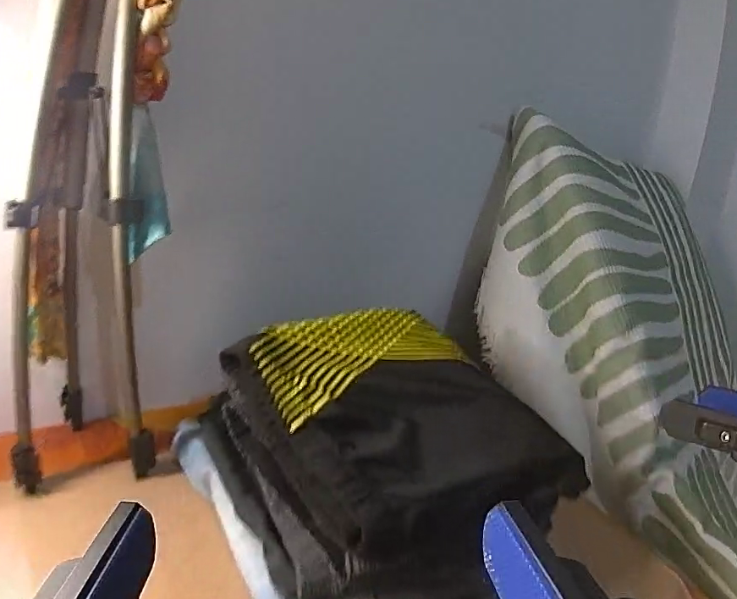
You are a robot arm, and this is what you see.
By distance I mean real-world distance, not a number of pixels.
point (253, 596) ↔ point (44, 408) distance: 29.7 cm.
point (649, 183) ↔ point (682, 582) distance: 70.2 cm.
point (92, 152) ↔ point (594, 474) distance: 67.1 cm.
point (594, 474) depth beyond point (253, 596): 28.1 cm.
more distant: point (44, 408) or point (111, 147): Point (44, 408).
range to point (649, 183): 87.4 cm.
